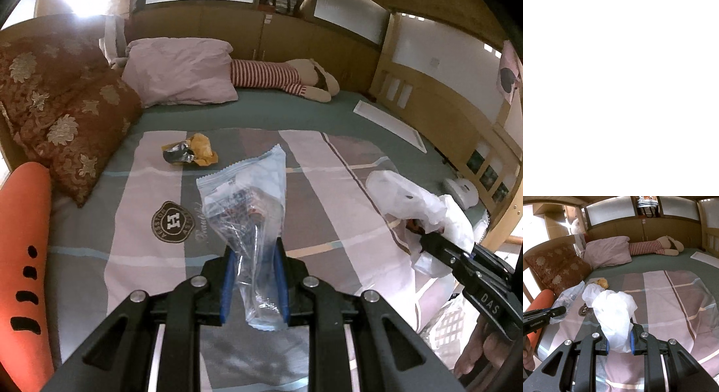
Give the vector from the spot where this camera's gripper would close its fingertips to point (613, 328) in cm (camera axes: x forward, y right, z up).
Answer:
(-4.9, -0.7, 0.5)

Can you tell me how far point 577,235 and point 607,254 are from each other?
577mm

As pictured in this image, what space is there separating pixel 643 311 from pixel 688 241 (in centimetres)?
146.5

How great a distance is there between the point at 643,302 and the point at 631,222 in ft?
3.984

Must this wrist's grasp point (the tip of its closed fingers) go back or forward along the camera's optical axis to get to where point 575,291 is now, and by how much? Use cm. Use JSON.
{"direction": "forward", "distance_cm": 8.5}

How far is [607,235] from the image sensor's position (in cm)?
116.4

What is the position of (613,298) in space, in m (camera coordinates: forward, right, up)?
(0.094, -0.008, -0.004)

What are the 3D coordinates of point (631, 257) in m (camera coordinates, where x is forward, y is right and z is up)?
(0.919, 0.115, 0.377)

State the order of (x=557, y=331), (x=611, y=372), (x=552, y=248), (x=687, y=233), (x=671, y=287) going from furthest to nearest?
(x=687, y=233)
(x=552, y=248)
(x=671, y=287)
(x=557, y=331)
(x=611, y=372)

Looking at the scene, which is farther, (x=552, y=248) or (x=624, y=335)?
(x=552, y=248)

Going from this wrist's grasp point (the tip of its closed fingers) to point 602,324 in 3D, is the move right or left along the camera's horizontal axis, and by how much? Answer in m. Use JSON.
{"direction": "left", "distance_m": 0.018}

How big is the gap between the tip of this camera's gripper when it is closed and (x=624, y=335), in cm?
5.0

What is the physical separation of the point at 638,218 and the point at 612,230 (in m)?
0.433

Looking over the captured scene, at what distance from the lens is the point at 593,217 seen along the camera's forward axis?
104.0 centimetres

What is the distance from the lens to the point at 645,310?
35.6 centimetres

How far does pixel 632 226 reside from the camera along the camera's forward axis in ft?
3.441

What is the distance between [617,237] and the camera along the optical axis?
93.6cm

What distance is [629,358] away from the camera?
219mm

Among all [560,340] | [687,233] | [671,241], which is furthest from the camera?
[687,233]

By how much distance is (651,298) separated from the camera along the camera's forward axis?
1.320ft

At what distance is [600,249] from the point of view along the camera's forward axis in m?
0.871

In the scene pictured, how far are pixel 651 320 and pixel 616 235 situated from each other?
1.274 m

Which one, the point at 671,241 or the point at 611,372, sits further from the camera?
the point at 671,241

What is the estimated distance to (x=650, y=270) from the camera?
2.007 ft

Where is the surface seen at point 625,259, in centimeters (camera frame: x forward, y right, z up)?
(81.3, 3.8, 31.3)

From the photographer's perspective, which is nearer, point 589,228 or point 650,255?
point 650,255

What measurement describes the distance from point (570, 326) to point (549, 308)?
21.7cm
